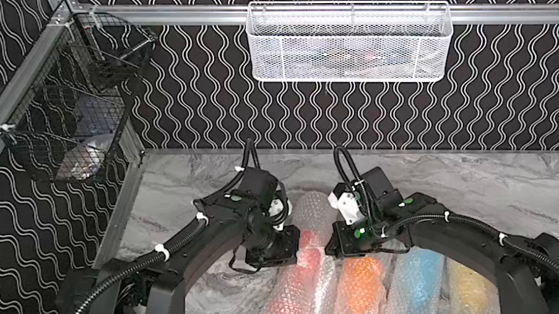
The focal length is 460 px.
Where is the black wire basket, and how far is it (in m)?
(65, 113), 0.952 m
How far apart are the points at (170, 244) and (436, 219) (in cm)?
37.1
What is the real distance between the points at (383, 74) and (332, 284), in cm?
43.2
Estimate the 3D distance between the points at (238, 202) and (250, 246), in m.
0.117
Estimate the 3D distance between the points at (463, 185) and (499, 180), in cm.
9.5
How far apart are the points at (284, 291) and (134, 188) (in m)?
0.545
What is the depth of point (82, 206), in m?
1.022
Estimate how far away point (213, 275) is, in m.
0.998
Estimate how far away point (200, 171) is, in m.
1.193
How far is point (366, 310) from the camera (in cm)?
85.6
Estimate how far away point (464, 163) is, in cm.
121.4
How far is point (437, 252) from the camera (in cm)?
67.6
